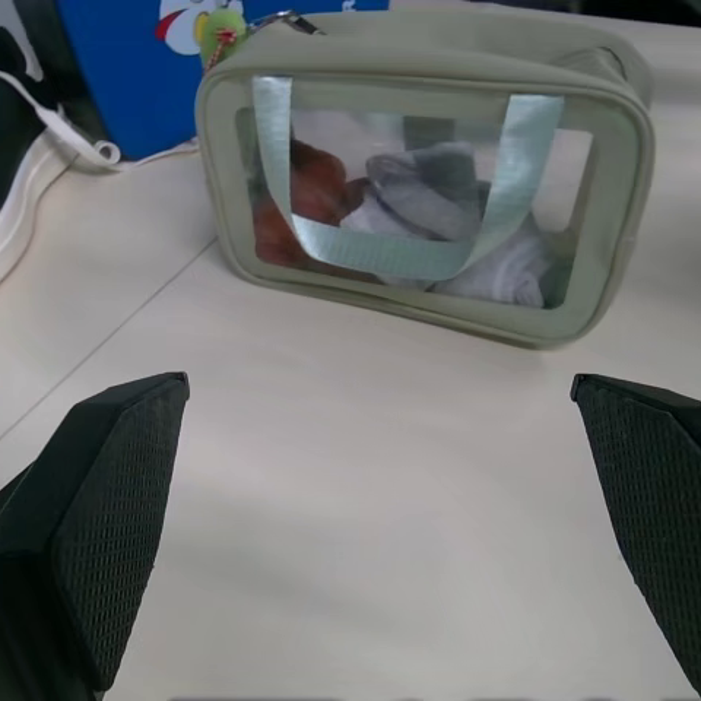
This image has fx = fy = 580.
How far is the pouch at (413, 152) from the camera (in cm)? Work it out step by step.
Real size: about 24.4 cm
Endpoints: (196, 103), (643, 205)
Size in pixels = sqrt((643 - 196)^2 + (205 - 103)^2) = 458 px
Depth = focal length * real size / size in pixels = 580 * 24.4 / 458 = 30.9 cm
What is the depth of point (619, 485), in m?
0.09
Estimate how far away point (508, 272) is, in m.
0.33
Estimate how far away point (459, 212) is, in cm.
31.2
